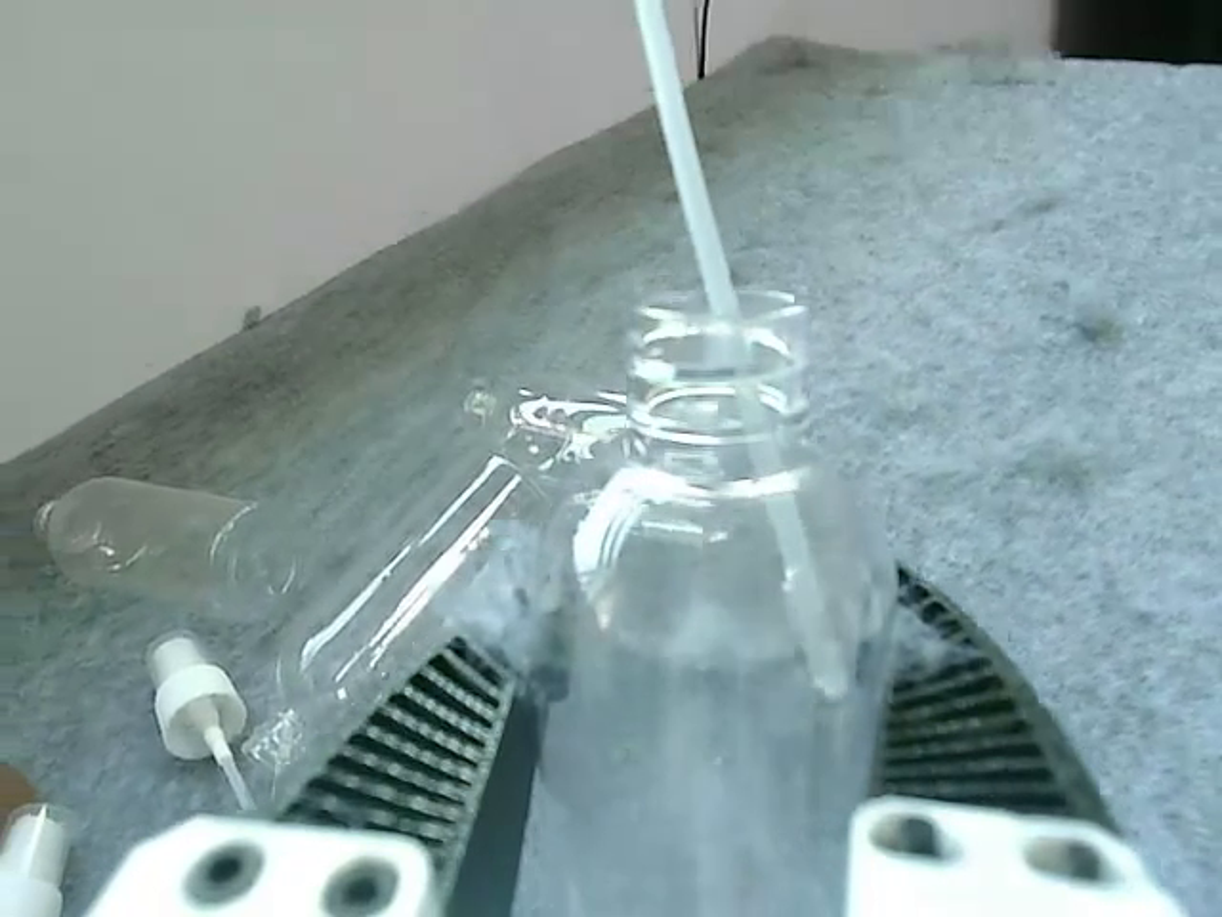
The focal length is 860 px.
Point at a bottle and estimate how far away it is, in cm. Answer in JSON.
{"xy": [134, 535], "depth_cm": 31.3}
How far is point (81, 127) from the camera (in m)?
0.390
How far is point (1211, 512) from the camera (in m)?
0.257
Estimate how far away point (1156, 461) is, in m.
0.277
